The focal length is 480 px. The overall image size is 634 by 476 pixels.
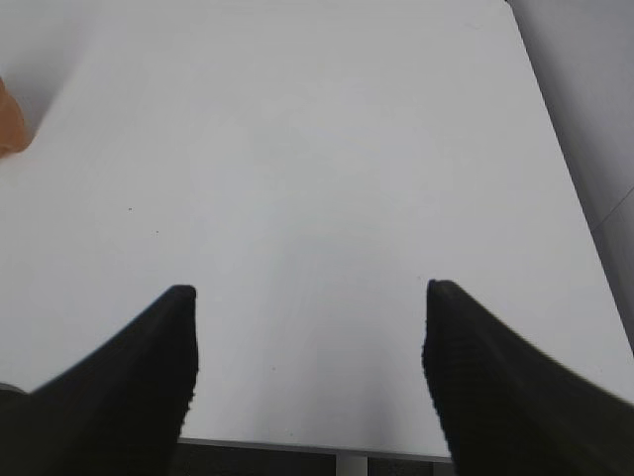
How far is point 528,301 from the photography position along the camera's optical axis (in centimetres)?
38.6

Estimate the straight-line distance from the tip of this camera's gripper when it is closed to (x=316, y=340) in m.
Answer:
0.24

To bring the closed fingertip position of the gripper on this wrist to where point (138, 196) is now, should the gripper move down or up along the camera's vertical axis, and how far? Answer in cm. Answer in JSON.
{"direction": "up", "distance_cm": 4.5}

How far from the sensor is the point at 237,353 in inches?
13.40

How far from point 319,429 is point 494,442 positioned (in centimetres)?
25.6

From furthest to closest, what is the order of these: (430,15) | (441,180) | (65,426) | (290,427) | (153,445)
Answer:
(430,15) → (441,180) → (290,427) → (153,445) → (65,426)

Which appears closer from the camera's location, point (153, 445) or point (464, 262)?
point (153, 445)

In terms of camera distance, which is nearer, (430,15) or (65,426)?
(65,426)

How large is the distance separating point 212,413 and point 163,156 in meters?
0.23

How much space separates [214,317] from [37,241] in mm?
154

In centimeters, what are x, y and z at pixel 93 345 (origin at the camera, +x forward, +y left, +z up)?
(33.5, 15.4, -8.6)

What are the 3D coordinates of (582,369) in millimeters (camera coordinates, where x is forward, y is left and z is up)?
(357, -192, -109)

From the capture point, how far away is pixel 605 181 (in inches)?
19.29

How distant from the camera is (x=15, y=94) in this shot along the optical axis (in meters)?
0.47

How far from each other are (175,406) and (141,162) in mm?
369

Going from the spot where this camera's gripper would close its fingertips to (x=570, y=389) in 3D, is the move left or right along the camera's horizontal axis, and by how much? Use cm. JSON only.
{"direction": "right", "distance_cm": 3.9}

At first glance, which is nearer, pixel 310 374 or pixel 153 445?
pixel 153 445

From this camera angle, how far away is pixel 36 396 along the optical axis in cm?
7.4

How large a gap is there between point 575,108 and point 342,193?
0.30 meters

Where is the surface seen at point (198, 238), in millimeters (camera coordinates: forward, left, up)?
(393, 97, -15)

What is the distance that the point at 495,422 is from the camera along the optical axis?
3.18 inches

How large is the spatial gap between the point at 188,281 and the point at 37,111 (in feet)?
0.79

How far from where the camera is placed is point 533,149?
491 mm

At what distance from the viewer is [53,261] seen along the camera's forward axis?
36.9 cm

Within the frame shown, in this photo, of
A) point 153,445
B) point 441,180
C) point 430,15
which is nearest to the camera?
point 153,445

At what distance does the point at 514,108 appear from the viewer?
1.728 feet

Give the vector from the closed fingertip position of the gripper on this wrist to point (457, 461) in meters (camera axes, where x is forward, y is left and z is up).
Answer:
(-0.020, -0.030, -0.024)
